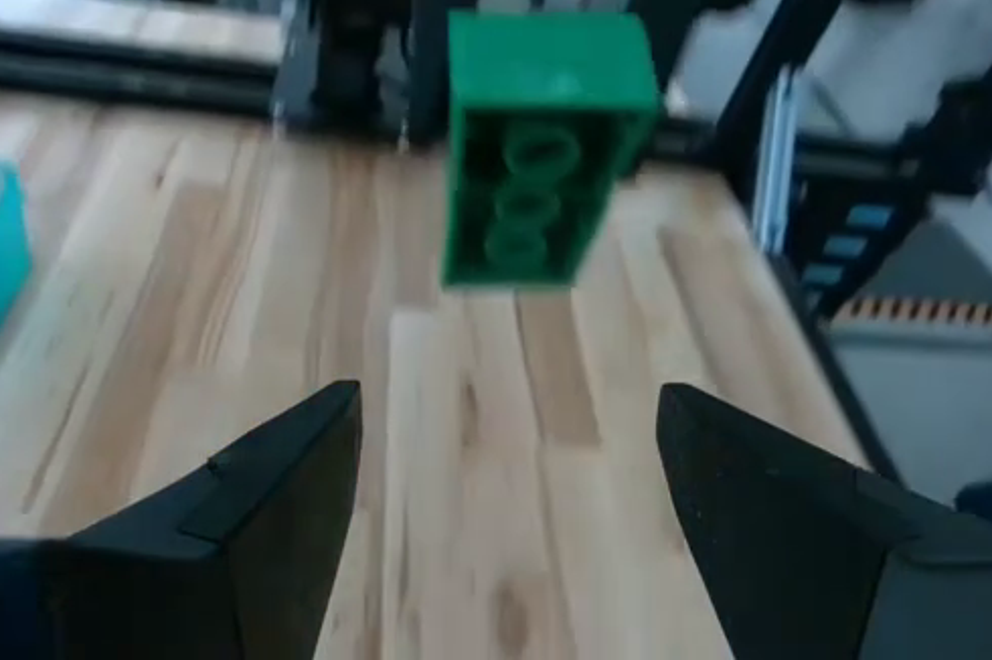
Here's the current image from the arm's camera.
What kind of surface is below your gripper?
A light wooden tabletop

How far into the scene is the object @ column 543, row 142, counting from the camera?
4.7 inches

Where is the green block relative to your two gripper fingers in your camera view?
The green block is above the gap between your two dark gripper fingers in the view.

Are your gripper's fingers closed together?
No, they are apart.

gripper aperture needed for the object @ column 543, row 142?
1.3 inches

